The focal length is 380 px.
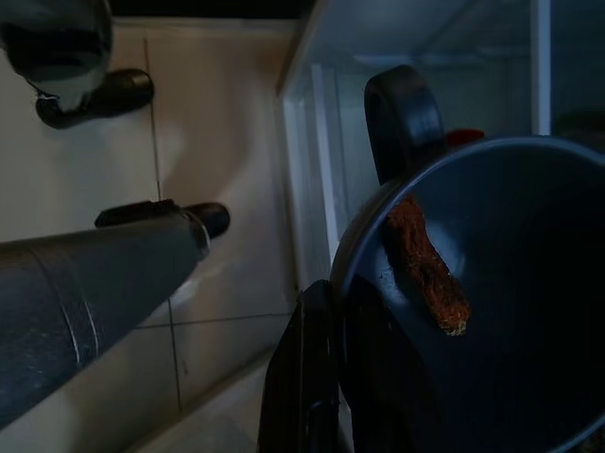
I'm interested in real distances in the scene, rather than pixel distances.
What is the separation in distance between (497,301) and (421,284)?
0.031 m

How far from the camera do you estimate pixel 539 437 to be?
0.360 feet

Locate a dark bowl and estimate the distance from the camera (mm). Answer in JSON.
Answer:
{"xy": [491, 301], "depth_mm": 138}

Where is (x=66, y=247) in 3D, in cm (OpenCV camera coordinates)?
(-11.1, 1.2, 17.9)

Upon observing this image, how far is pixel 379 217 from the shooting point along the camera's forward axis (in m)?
0.094

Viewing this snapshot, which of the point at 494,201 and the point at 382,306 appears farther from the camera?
the point at 494,201

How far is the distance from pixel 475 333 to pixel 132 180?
2.080 ft

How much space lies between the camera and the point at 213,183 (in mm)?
667

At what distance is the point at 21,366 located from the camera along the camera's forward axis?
0.138m

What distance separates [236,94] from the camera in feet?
2.177

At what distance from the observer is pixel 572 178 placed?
0.104 metres

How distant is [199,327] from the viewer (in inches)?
26.56

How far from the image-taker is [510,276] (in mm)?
137

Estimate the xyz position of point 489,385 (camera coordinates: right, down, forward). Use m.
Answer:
(0.063, 0.055, 0.128)

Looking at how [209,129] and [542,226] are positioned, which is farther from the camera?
[209,129]

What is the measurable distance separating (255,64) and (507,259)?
619mm

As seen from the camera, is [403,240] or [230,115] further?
[230,115]

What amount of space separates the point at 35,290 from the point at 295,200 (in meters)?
0.361
